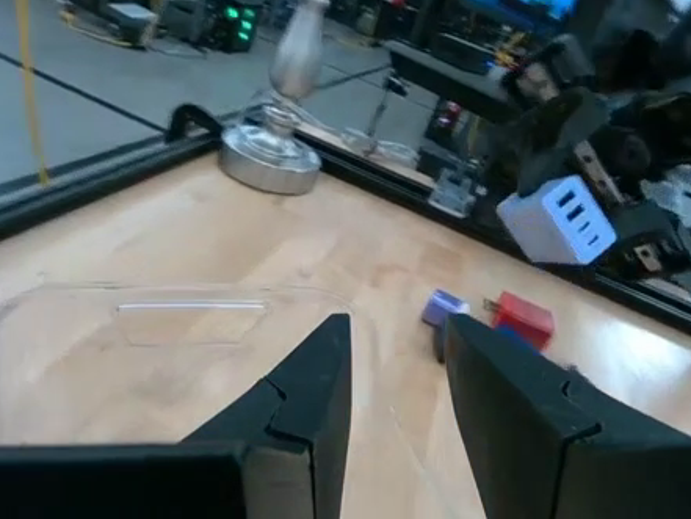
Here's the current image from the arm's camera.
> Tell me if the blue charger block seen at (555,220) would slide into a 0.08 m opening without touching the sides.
yes
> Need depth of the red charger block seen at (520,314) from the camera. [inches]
about 19.3 in
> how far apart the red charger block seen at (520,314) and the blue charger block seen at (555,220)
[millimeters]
about 236 mm
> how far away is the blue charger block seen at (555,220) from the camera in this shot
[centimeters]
about 27.5 cm
